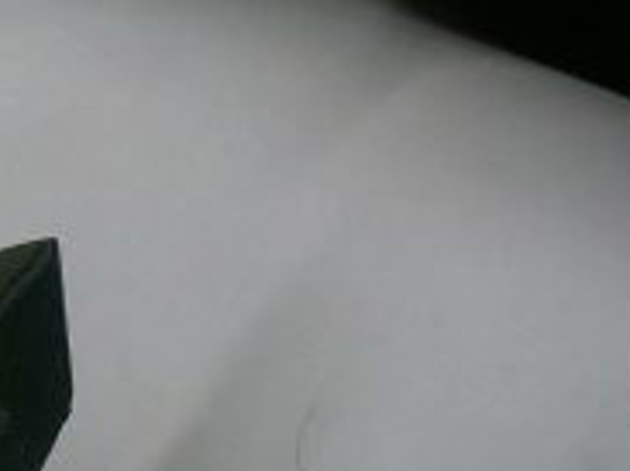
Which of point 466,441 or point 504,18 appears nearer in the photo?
point 466,441

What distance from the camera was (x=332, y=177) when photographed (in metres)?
0.203

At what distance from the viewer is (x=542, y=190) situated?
8.66 inches

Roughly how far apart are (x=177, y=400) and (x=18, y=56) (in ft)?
0.353

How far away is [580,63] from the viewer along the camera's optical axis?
9.99 inches

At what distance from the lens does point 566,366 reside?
0.611ft

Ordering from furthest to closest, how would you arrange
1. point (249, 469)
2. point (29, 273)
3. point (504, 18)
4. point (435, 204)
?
1. point (504, 18)
2. point (435, 204)
3. point (249, 469)
4. point (29, 273)

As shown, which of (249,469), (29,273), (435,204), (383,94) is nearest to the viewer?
(29,273)

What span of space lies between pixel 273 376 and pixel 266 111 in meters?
0.081

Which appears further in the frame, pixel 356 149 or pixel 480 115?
pixel 480 115

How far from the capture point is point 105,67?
0.677ft

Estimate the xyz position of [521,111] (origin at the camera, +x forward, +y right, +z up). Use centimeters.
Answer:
(23.8, 6.4, 3.8)

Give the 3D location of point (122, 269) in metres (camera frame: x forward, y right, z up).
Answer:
(0.170, -0.044, -0.008)

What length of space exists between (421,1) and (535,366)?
0.135 meters

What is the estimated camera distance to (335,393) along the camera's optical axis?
16.6 cm

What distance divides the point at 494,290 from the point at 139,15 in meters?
0.129

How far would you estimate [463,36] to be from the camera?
25.3cm

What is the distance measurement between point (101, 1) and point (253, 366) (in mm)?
123

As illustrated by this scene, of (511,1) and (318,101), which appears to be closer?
(318,101)

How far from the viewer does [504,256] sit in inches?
7.95

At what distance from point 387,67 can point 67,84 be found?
0.096 metres

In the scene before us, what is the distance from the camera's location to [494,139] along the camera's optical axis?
227 millimetres

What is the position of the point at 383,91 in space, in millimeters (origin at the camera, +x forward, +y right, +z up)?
(229, 20, 43)
